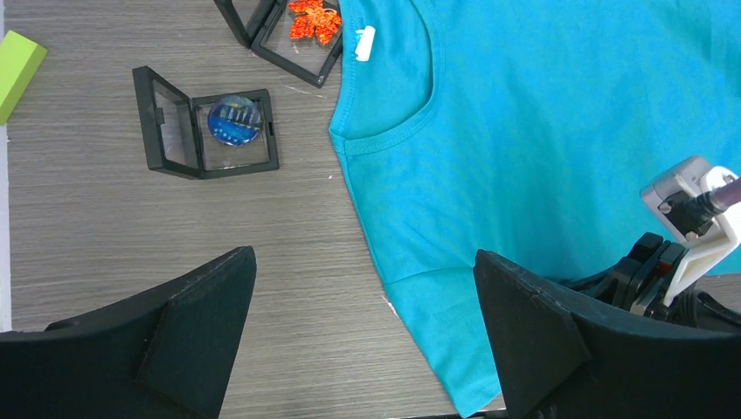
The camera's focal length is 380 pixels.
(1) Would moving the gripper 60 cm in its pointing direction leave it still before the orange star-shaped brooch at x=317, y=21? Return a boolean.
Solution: false
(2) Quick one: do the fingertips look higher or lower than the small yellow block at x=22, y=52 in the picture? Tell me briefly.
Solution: In the picture, the fingertips appear lower than the small yellow block at x=22, y=52.
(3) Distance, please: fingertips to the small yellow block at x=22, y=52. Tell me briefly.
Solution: I estimate 35.1 cm.
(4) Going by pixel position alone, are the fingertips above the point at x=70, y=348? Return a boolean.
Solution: True.
